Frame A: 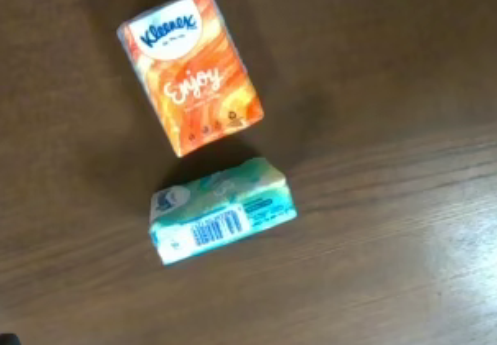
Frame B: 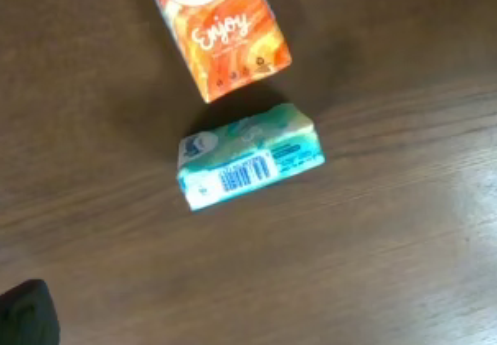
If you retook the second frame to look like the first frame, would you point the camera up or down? up
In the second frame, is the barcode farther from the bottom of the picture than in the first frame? yes
